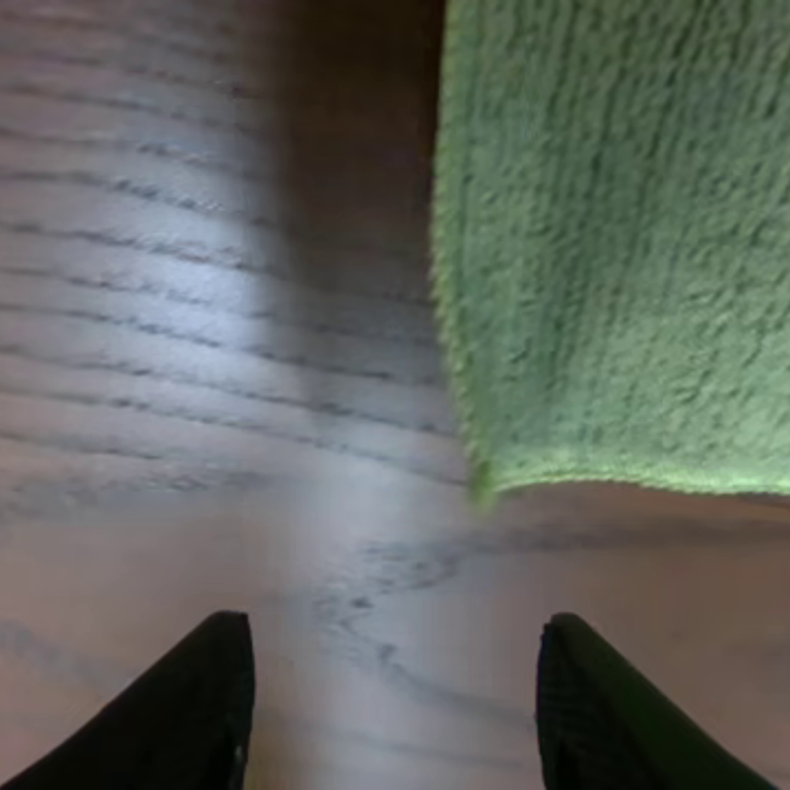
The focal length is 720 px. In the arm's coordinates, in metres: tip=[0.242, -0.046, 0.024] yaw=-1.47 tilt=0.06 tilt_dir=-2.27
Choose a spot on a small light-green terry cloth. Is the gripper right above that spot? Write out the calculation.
Small light-green terry cloth: at (760, 183)
Where the gripper would land: (374, 482)
Offset right in the picture ~ 0.056 m
Offset up in the picture ~ 0.054 m
Picture right, in the arm's axes = (cos(yaw), sin(yaw)) = (cos(-1.47), sin(-1.47)) = (0.101, -0.995)
Picture up, in the arm's axes = (-sin(yaw), cos(yaw)) = (0.995, 0.101)
Move = offset right * picture right + offset up * picture up = 0.056 * (0.101, -0.995) + 0.054 * (0.995, 0.101) = (0.059, -0.050) m
Target = tip + move = (0.242, -0.046) + (0.059, -0.050) = (0.301, -0.096) m
Length of the move = sqrt(0.059**2 + (-0.050)**2) = 0.077 m
Lined up (within 0.02 m)? 0.077 >= 0.02, so no
